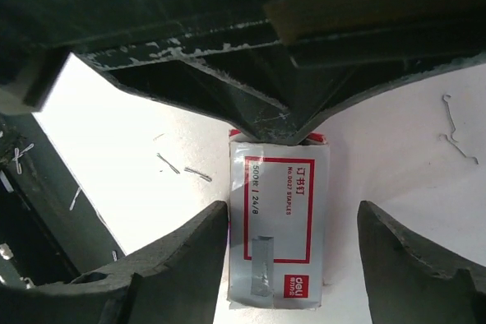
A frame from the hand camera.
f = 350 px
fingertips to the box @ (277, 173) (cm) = 2.2
